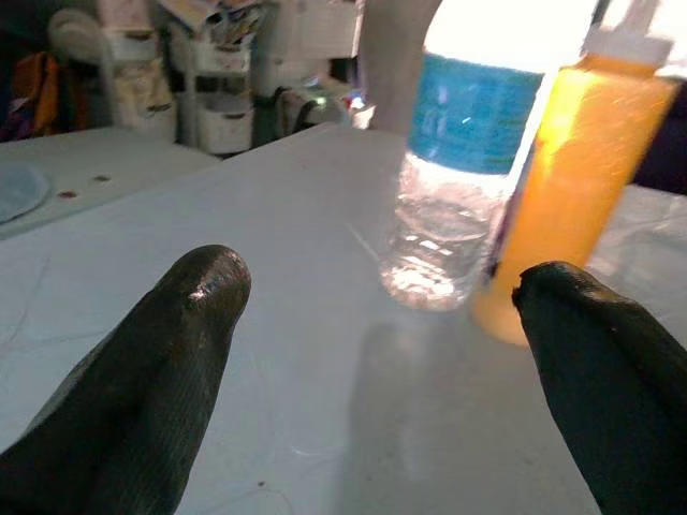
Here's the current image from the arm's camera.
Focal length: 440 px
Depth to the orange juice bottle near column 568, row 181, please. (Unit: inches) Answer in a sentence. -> It's about 7.9 inches away.
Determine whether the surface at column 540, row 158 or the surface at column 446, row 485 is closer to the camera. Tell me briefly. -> Looks like the surface at column 446, row 485.
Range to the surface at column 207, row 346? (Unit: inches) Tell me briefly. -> Around 3.1 inches.
